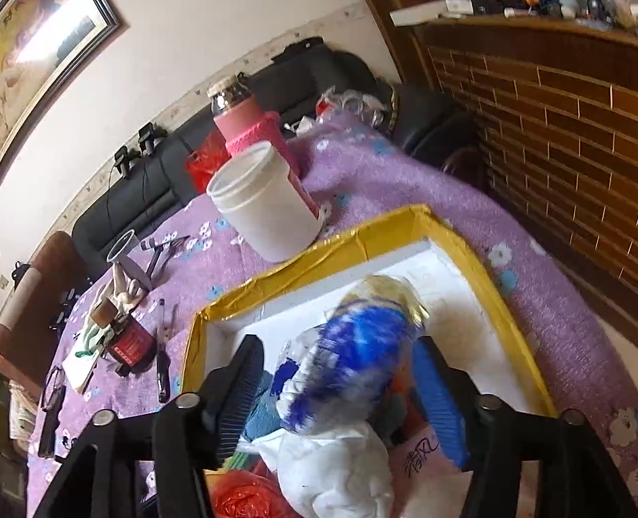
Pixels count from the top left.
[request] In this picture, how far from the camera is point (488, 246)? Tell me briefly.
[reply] It's roughly 205 millimeters from the lens.
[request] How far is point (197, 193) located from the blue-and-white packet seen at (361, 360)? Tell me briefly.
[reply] Estimated: 1385 millimeters.
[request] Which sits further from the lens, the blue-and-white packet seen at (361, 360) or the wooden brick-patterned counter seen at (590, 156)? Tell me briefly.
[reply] The wooden brick-patterned counter.
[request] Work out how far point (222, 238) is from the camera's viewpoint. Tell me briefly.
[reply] 441 millimeters from the camera.
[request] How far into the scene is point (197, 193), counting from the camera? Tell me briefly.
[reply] About 1319 millimeters.
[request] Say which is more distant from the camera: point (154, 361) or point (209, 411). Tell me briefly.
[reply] I'd go with point (154, 361).
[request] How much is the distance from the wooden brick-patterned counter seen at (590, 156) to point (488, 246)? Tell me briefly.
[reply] Best guess: 605 millimeters.
